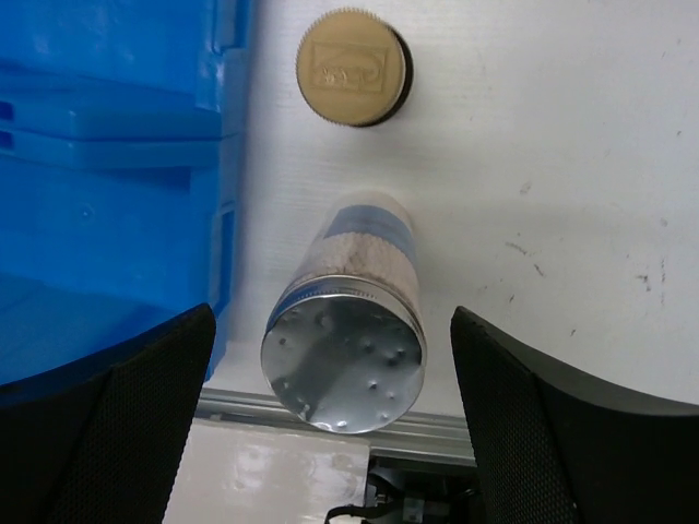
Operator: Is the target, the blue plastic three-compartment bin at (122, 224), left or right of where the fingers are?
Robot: left
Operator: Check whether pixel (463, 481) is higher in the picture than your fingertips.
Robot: no
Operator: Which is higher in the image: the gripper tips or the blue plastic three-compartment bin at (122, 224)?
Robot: the blue plastic three-compartment bin at (122, 224)
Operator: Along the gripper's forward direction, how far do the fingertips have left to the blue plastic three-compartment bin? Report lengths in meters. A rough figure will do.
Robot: 0.13 metres
